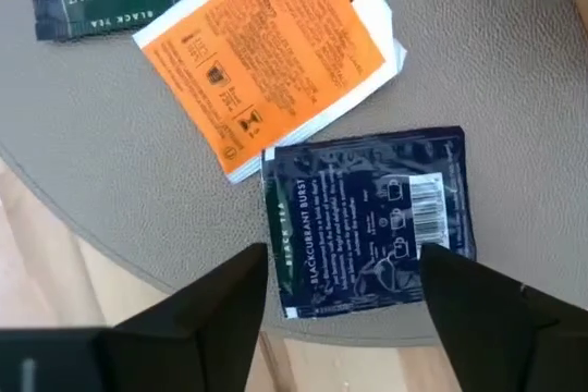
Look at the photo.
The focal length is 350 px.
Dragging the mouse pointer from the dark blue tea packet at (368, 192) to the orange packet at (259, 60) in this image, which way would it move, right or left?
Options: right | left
left
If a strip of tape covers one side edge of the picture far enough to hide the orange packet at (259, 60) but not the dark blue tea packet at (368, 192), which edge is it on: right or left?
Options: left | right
left
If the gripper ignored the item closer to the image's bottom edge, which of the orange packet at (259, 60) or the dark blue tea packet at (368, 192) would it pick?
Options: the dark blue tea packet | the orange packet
the orange packet
